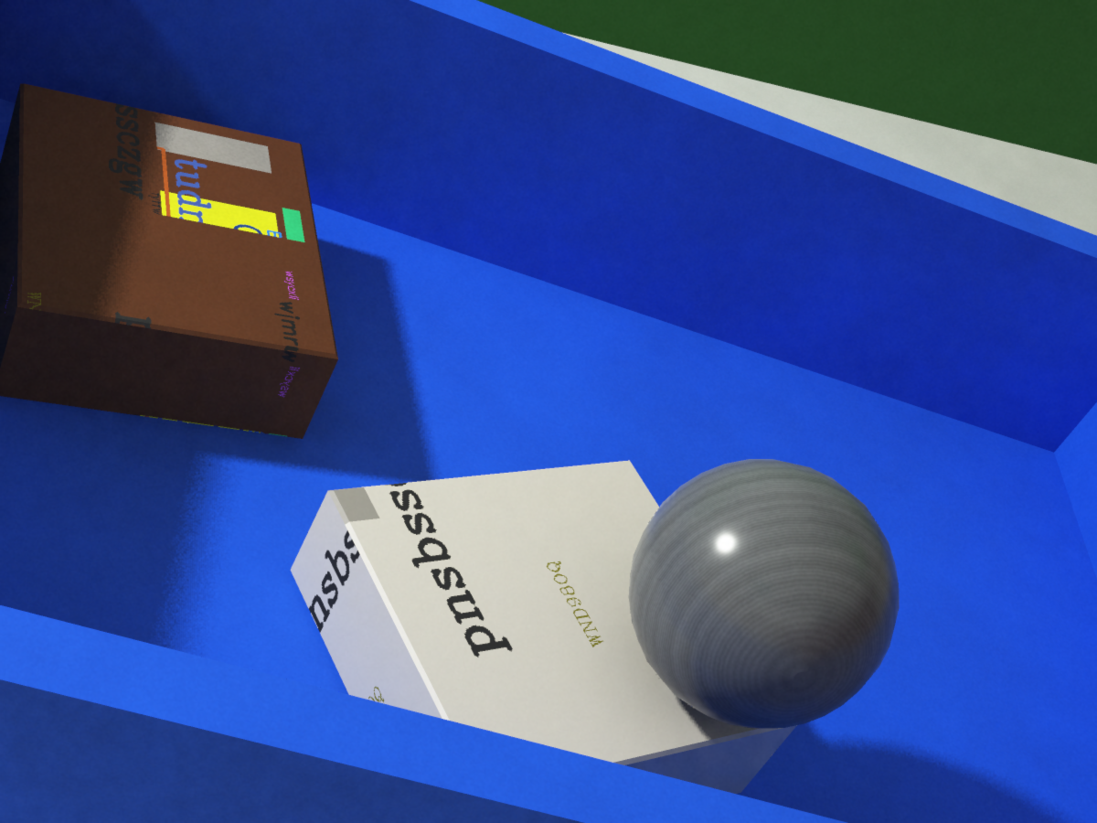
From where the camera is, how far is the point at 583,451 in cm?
46.3

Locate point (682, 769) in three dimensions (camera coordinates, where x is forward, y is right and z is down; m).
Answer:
(0.367, 0.029, 0.077)

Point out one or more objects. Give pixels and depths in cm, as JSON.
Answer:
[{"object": "ball", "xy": [763, 593], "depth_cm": 33.3}]

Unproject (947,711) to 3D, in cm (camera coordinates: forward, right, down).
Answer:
(44.7, 10.5, 7.9)

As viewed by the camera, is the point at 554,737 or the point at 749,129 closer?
the point at 554,737

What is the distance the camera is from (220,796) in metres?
0.273

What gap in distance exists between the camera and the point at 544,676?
358 millimetres

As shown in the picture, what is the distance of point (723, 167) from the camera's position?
19.15 inches

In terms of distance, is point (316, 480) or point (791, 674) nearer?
point (791, 674)

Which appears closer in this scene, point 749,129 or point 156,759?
point 156,759

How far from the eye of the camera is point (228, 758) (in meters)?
0.266

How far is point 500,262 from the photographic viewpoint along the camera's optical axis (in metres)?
0.508

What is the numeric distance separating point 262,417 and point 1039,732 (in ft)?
0.731

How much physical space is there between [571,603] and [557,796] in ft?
0.325

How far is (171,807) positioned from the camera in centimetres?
27.4

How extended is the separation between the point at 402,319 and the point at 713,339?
0.352ft

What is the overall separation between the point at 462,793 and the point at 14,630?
0.244 ft

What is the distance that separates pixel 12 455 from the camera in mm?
380
